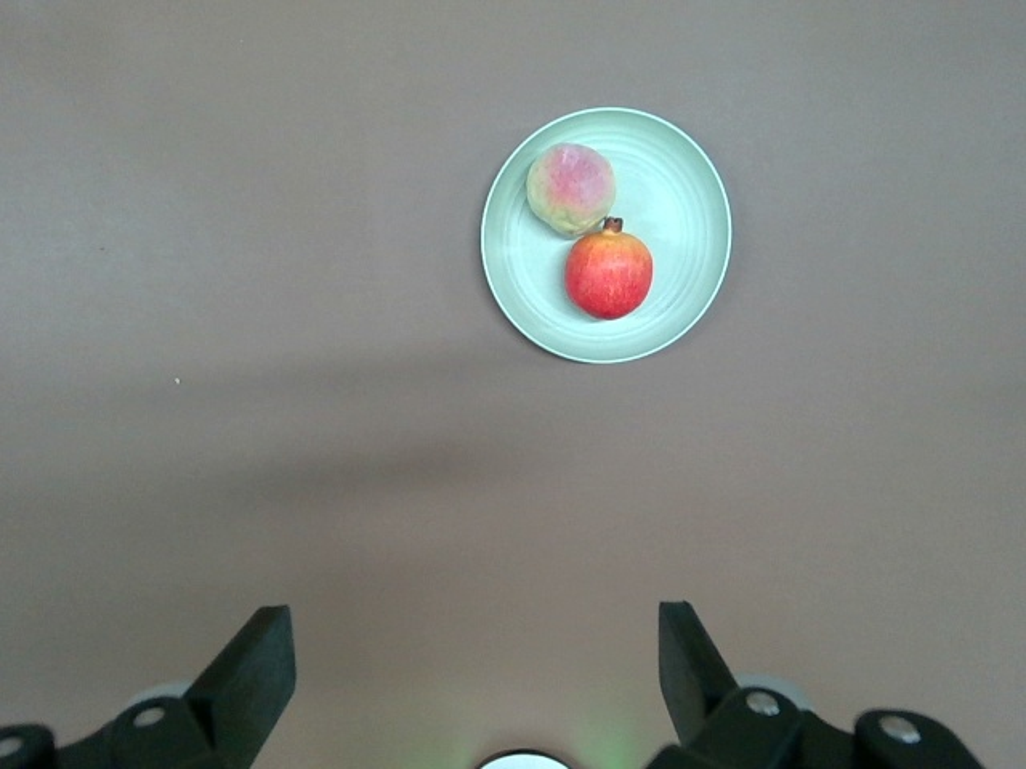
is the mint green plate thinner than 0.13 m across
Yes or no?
no
